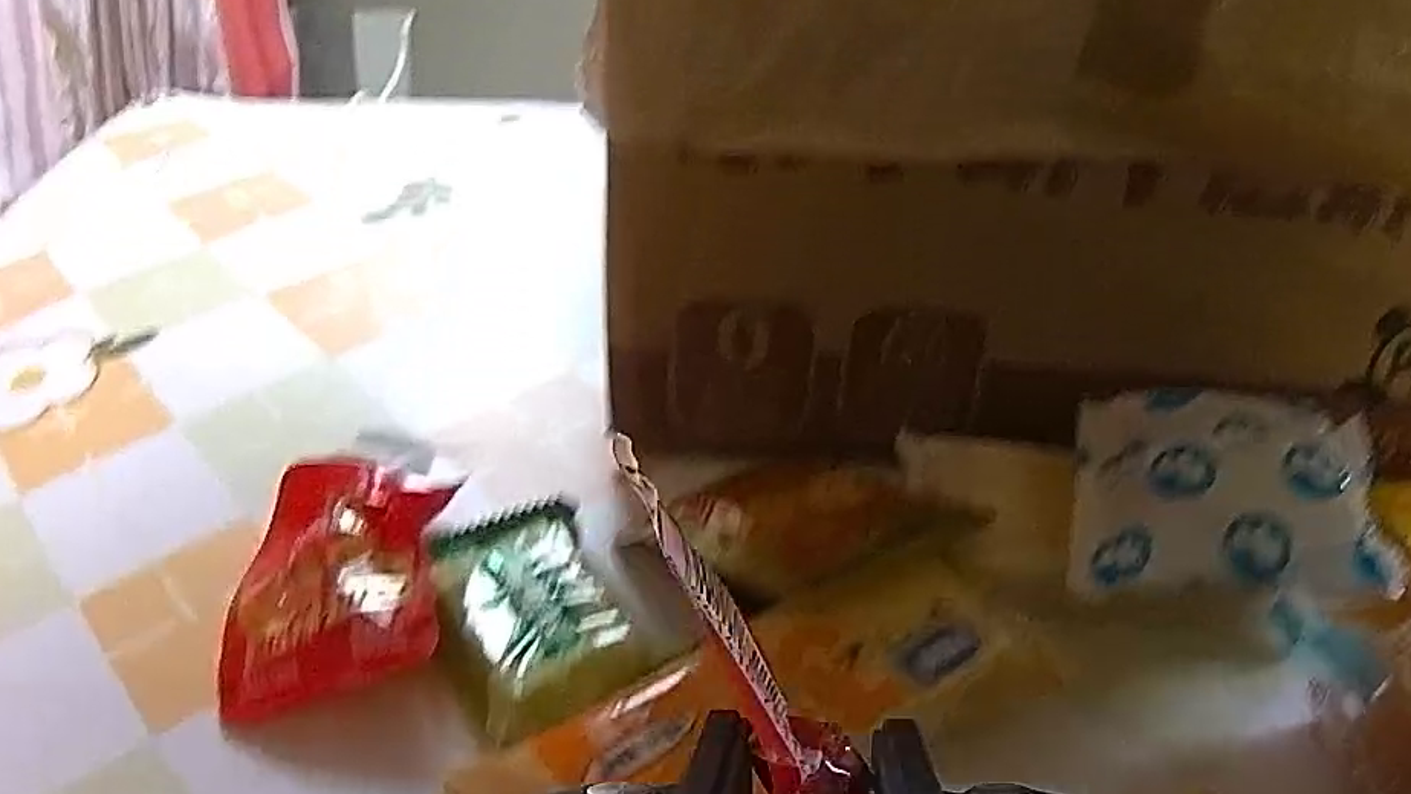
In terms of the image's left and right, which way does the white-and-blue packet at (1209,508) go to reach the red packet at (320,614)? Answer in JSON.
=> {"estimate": "left"}
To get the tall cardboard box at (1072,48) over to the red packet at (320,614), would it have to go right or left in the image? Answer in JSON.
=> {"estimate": "left"}
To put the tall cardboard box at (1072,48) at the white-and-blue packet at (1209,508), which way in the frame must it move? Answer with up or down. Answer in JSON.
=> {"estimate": "down"}
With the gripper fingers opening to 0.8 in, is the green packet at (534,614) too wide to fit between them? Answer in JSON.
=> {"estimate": true}
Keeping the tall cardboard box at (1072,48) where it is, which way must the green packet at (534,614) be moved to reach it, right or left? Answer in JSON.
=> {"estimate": "right"}
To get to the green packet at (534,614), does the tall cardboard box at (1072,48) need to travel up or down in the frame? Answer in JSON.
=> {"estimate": "down"}
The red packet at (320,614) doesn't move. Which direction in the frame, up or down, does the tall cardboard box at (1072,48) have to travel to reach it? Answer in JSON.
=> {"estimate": "down"}
